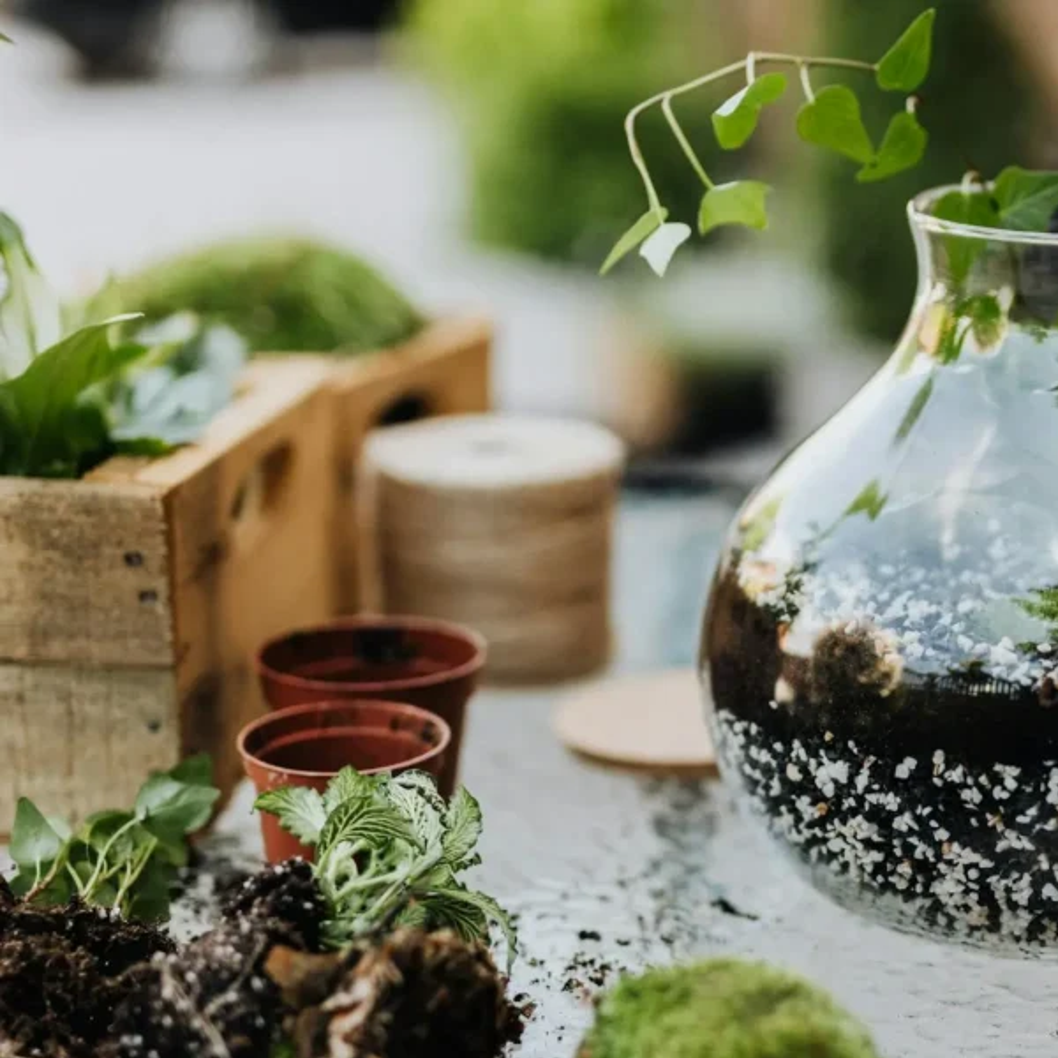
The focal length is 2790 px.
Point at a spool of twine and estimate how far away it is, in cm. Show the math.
Pixel: (498, 536)
Opposite edges: (378, 431), (610, 639)
Size in the image = √((610 - 378)² + (639 - 431)²) = 312 px
Physical size ≈ 12.9 cm
Distance from the camera = focal length · physical size / size in the image = 2790 · 12.9 / 312 = 115.4 cm
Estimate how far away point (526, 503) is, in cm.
113.6
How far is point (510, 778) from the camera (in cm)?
107.3
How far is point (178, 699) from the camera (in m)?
1.007
